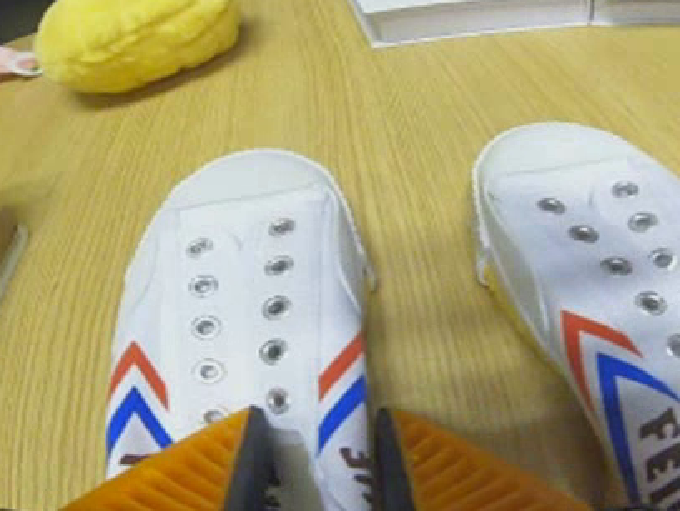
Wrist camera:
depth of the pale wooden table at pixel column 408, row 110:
28.8 centimetres
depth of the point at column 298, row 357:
14.6 centimetres
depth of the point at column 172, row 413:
14.2 centimetres
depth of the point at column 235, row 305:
15.8 centimetres
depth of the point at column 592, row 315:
13.6 centimetres
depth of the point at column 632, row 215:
15.7 centimetres
